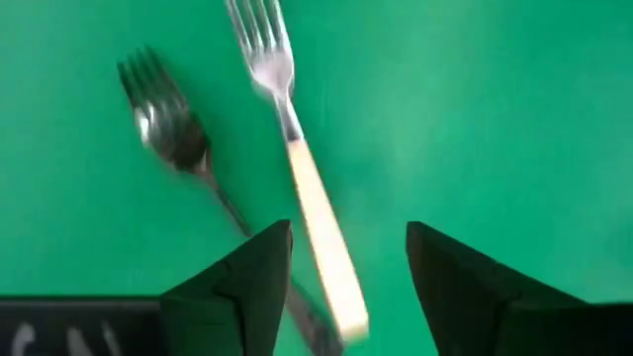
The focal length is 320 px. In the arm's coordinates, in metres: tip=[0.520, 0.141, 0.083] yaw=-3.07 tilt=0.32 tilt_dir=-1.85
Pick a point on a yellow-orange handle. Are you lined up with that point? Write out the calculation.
Yellow-orange handle: pixel (321, 242)
Going straight down, the gripper lands at: (325, 206)
Error right in the image ≈ -0.002 m
Error up in the image ≈ -0.020 m
Image right, in the arm's axes = (cos(yaw), sin(yaw)) = (cos(-3.07), sin(-3.07)) = (-0.997, -0.072)
Image up, in the arm's axes = (-sin(yaw), cos(yaw)) = (0.072, -0.997)
Move = error right × image right + error up × image up = -0.002 × (-0.997, -0.072) + (-0.020) × (0.072, -0.997) = (0.001, 0.020) m
Target = tip + move = (0.520, 0.141) + (0.001, 0.020) = (0.521, 0.161) m
Distance to move = √(0.001² + 0.020²) = 0.02002 m
Lined up (within 0.02 m)? 0.02002 ≥ 0.02, so no
